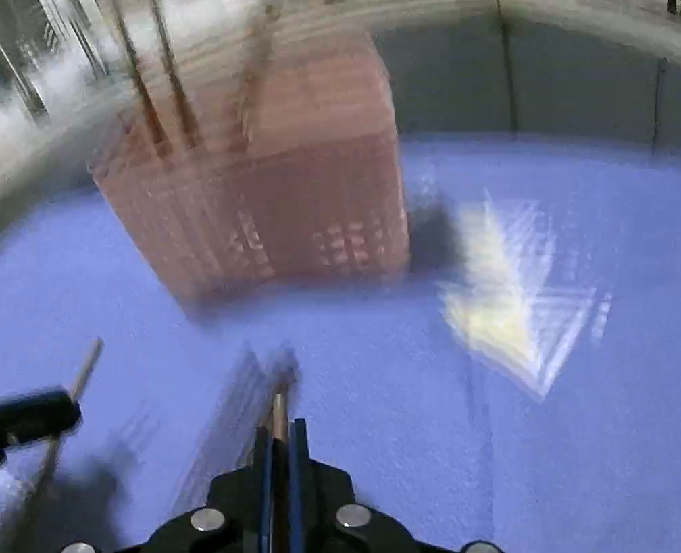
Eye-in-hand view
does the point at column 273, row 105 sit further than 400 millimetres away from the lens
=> no
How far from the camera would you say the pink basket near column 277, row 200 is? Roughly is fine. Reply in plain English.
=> Close to 214 millimetres.
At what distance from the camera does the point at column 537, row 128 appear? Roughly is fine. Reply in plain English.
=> I'd say 763 millimetres.
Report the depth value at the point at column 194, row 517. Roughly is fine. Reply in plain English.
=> Roughly 71 millimetres.
